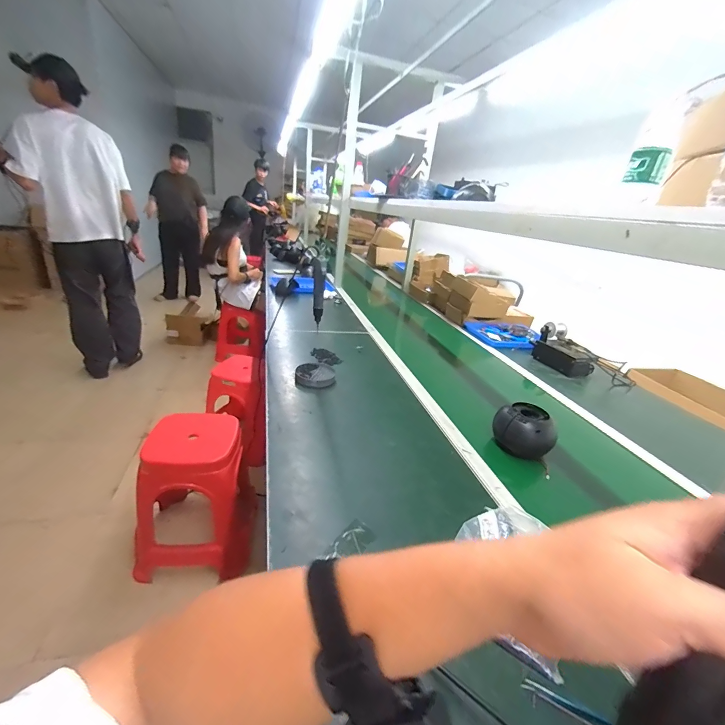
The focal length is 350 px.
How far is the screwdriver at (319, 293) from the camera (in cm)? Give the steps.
Edge pixels: (318, 259), (318, 327)
Actual size across the view ~ 21.6 cm
Size in pixels = 327 - 259 = 68 px
Depth = focal length * actual size / size in pixels = 350 * 21.6 / 68 = 111.2 cm
